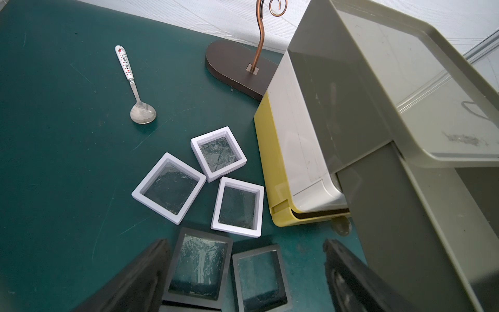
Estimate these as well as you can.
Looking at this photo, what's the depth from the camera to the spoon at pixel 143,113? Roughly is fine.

273 millimetres.

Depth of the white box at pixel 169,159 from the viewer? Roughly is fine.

That's 254 millimetres.

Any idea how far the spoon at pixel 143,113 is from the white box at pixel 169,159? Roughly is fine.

It comes to 86 millimetres.

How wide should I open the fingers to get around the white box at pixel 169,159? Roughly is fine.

Somewhere near 70 millimetres.

